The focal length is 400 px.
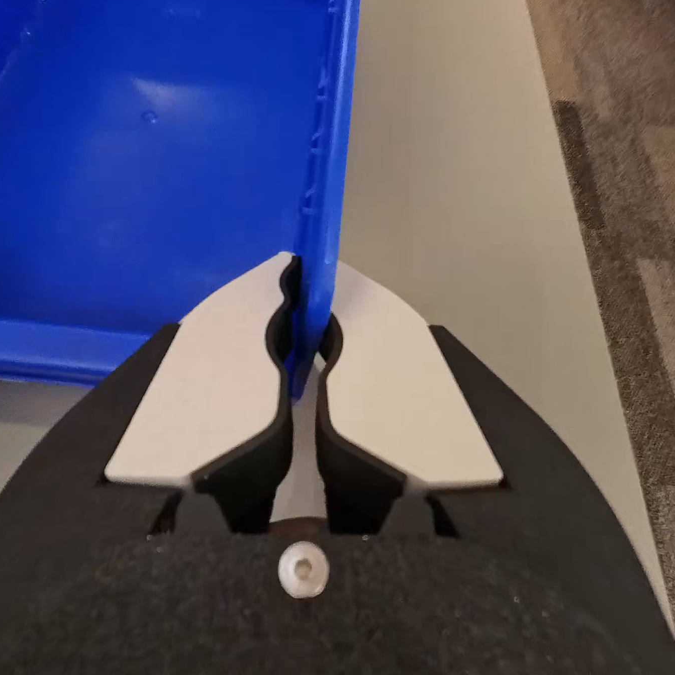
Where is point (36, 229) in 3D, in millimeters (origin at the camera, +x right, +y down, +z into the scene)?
(-150, -54, 185)

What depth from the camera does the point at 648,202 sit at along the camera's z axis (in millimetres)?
1075

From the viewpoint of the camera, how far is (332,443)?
0.07m

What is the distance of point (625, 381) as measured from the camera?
3.088 feet

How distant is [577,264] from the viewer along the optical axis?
215 mm

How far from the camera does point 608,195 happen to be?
1069 millimetres

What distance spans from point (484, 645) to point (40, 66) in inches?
12.29

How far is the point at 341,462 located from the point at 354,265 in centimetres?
14.2

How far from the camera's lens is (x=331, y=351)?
0.10 metres

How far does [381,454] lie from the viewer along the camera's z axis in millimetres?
71

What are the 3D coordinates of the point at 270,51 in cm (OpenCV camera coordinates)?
(-4.2, -17.8, 22.8)

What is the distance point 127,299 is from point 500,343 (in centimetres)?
17.7

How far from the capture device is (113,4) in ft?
0.73

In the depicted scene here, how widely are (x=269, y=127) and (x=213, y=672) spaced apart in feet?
0.76

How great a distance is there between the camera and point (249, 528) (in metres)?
0.17

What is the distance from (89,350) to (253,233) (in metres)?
0.10

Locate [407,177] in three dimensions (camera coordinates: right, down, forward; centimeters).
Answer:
(3.8, -9.1, 21.9)

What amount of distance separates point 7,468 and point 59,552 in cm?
14.8
